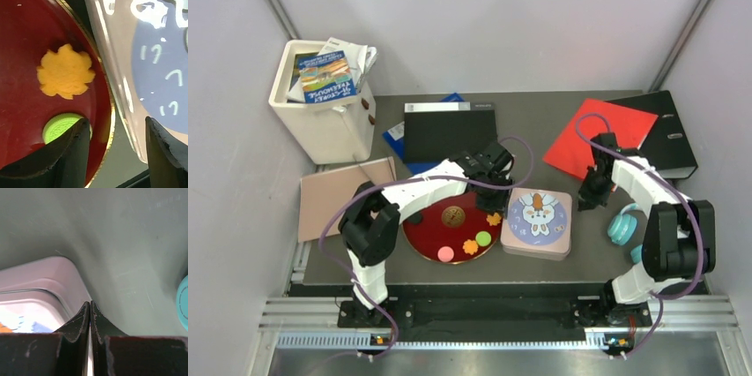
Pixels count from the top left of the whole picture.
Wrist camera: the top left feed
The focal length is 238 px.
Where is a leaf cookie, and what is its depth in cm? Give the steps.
Location: (65, 71)
Edges: (41, 61), (86, 84)
Span in pixels = √((86 − 41)² + (84 − 61)²) = 51 px
Physical span ≈ 4.1 cm
Distance from the camera = focal length × physical span ÷ span in pixels = 238 × 4.1 ÷ 51 = 19.1 cm
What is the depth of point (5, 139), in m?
0.216
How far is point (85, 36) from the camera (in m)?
0.169
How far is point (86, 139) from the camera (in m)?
0.140
